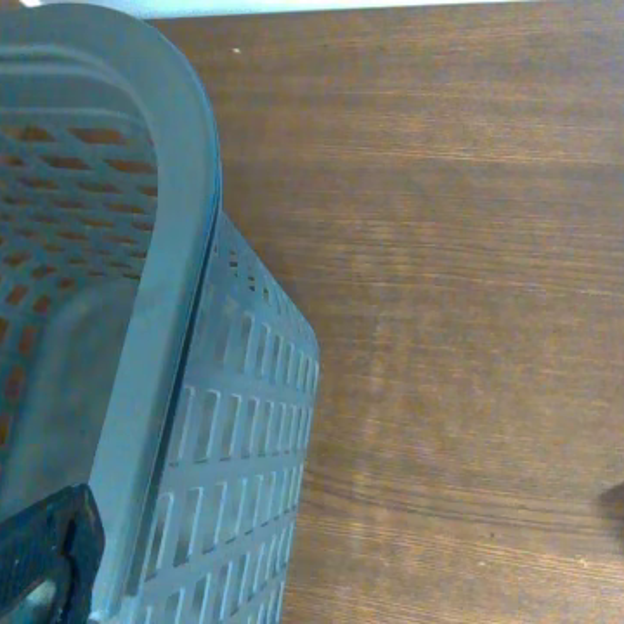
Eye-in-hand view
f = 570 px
Input: how far ahead of the gripper tips is the grey perforated plastic basket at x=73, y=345 along its axis
Give it in centimeters. No need to be exact.
Output: ~32 centimetres
Input: need to line the fingers up with the grey perforated plastic basket, which way, left or right?
Output: left
